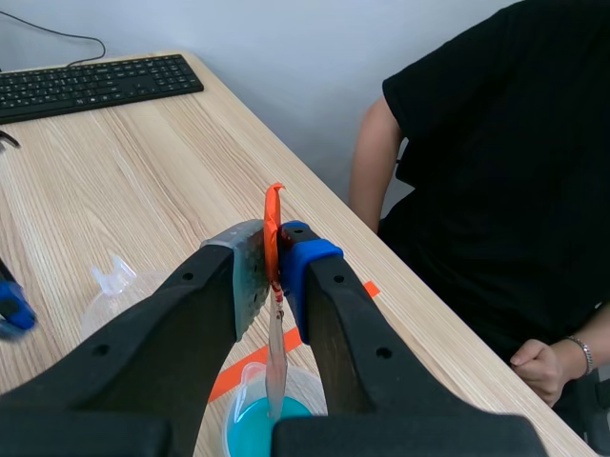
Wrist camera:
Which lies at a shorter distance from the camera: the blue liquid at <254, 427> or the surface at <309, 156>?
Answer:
The blue liquid at <254, 427>.
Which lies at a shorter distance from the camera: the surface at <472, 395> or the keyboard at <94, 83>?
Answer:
The surface at <472, 395>.
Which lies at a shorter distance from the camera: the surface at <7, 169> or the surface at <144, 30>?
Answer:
The surface at <7, 169>.
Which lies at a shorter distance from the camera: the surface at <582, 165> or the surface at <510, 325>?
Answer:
The surface at <582, 165>.
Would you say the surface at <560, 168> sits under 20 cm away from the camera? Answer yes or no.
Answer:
No.
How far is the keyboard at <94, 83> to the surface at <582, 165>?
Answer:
Around 76.7 cm.
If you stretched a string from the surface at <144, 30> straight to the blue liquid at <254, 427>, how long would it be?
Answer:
Around 78.4 cm.
